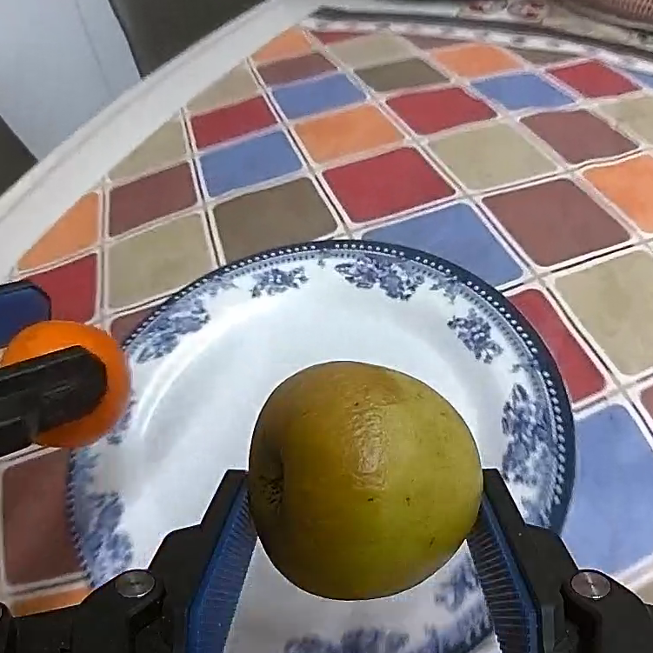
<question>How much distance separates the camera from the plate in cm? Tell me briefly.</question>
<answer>The z-distance from the camera to the plate is 26.6 cm.</answer>
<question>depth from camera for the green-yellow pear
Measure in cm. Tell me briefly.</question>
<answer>The camera sees the green-yellow pear at a depth of 9.0 cm.</answer>
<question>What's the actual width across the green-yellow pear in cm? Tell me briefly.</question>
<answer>A grasp on the green-yellow pear requires a jaw opening of about 4.7 cm.</answer>
